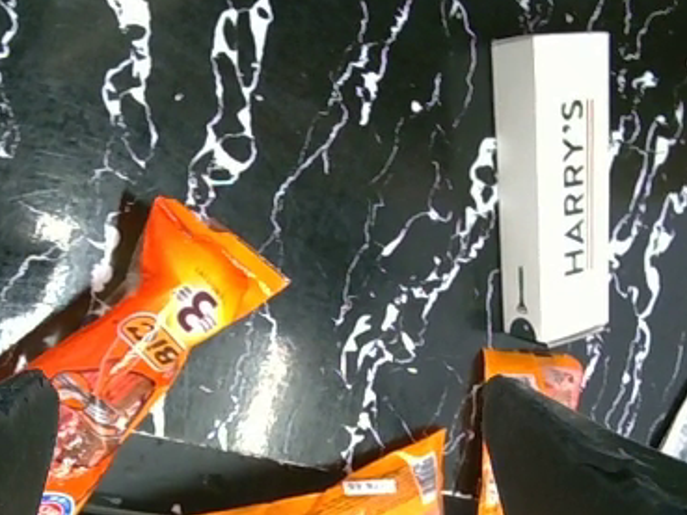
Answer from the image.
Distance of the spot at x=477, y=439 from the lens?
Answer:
~43.7 cm.
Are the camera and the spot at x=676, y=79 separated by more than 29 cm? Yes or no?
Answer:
Yes.
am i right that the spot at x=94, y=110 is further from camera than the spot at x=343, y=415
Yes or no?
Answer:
No.
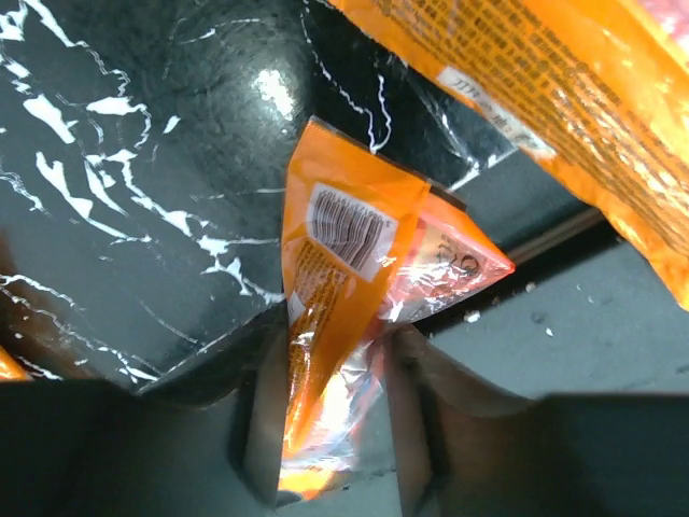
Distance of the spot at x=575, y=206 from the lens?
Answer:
~12.2 cm.
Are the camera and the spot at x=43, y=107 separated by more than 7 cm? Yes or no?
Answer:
Yes.
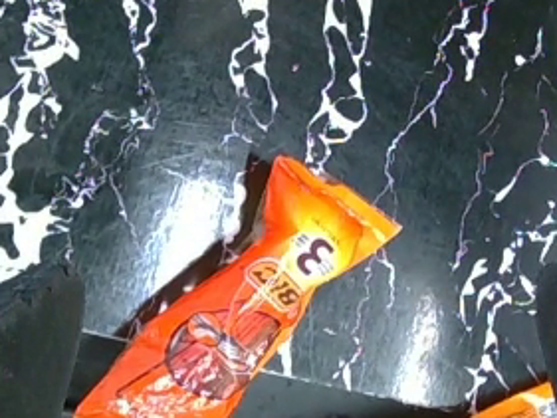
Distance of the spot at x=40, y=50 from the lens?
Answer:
~34.5 cm.
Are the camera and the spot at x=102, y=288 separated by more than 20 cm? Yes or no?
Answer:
Yes.
